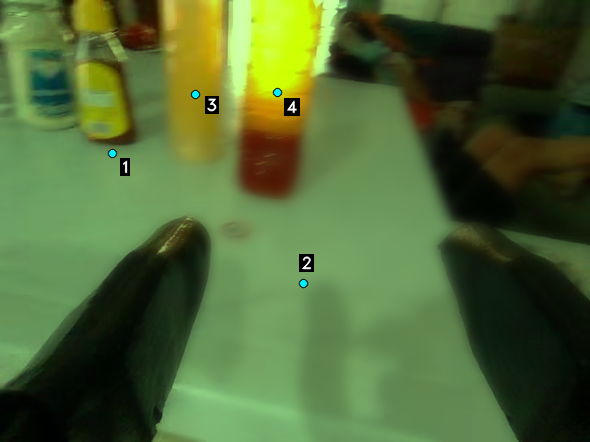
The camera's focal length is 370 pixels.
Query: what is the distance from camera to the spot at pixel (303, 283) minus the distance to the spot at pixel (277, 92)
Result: -0.049 m
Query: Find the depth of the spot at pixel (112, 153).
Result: 0.366 m
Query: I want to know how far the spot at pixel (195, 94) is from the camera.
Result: 0.338 m
